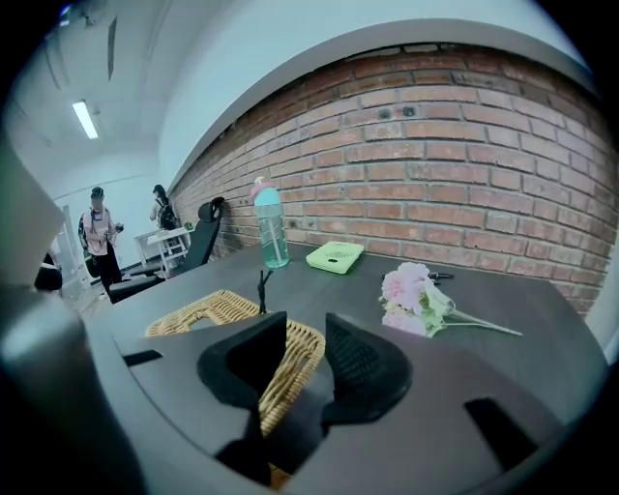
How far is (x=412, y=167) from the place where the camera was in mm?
334

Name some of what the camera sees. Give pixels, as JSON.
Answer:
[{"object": "lid", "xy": [208, 312]}]

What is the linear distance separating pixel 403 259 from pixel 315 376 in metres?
0.415

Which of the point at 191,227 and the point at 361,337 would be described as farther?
the point at 191,227

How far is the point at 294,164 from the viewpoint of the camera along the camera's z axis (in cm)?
54.7

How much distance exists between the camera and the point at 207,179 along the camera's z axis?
1.049m

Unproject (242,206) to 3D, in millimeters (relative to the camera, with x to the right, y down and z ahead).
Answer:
(-410, -232, 839)

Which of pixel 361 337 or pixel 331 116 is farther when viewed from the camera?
pixel 331 116

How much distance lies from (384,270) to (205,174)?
1.461 meters

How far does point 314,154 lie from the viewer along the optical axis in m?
0.486

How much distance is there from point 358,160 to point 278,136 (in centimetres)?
37.6

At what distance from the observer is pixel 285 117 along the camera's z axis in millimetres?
492

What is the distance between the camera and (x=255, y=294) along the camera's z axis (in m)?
0.331

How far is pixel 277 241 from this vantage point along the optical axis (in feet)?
1.438

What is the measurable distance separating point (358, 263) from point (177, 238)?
2.112 meters

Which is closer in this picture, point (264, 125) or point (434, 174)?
point (434, 174)

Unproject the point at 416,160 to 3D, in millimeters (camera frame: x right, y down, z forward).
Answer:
(300, -232, 321)

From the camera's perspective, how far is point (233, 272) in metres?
0.446
